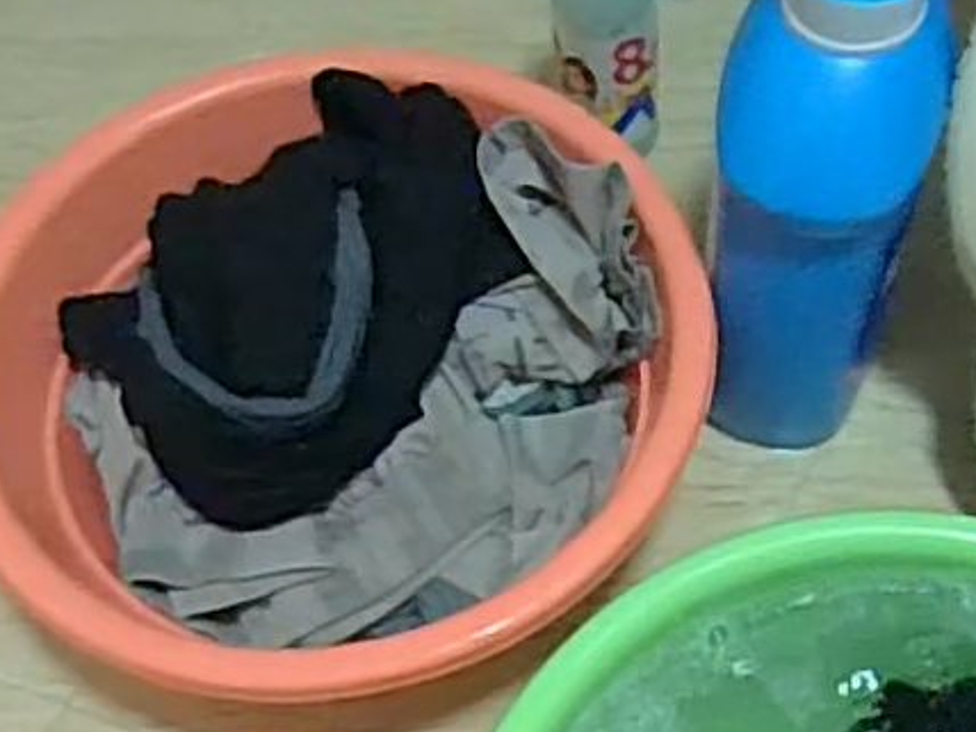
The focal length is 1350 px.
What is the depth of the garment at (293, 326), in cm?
66.8
